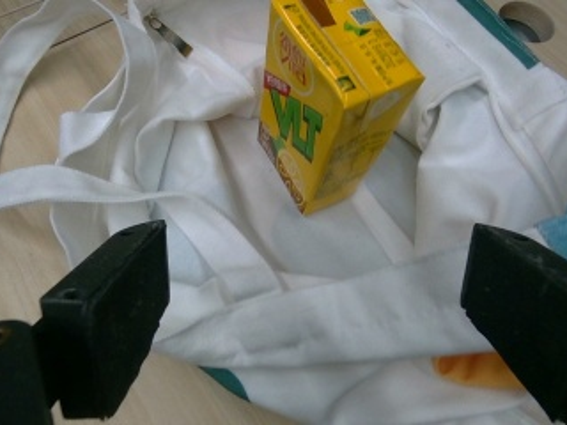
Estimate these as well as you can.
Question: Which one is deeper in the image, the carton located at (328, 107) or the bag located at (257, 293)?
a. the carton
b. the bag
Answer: b. the bag

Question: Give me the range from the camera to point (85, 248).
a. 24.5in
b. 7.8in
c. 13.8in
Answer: b. 7.8in

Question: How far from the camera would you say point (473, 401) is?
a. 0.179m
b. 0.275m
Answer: a. 0.179m

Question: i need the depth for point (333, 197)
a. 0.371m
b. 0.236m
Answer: b. 0.236m

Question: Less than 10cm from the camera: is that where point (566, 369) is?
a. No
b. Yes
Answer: b. Yes

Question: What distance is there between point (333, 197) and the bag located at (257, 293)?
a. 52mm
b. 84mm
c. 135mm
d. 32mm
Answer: b. 84mm

